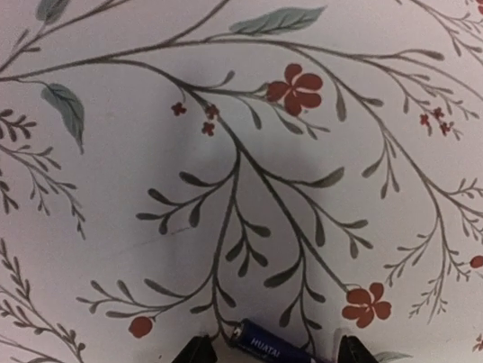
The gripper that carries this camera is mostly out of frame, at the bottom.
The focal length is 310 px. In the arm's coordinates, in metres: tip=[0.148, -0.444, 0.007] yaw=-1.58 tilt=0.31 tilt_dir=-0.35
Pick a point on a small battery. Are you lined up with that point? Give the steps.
Small battery: pixel (250, 338)
Where the gripper would land: (275, 353)
Gap right in the image ~ -0.008 m
Gap up in the image ~ 0.006 m
Image right, in the arm's axes = (cos(yaw), sin(yaw)) = (cos(-1.58), sin(-1.58)) = (-0.009, -1.000)
Image up, in the arm's axes = (-sin(yaw), cos(yaw)) = (1.000, -0.009)
Move = gap right * image right + gap up * image up = -0.008 * (-0.009, -1.000) + 0.006 * (1.000, -0.009) = (0.006, 0.008) m
Goal = tip + move = (0.148, -0.444) + (0.006, 0.008) = (0.154, -0.436) m
Length of the move = sqrt(0.006**2 + 0.008**2) = 0.010 m
Lined up (within 0.02 m)? 0.010 < 0.02, so yes
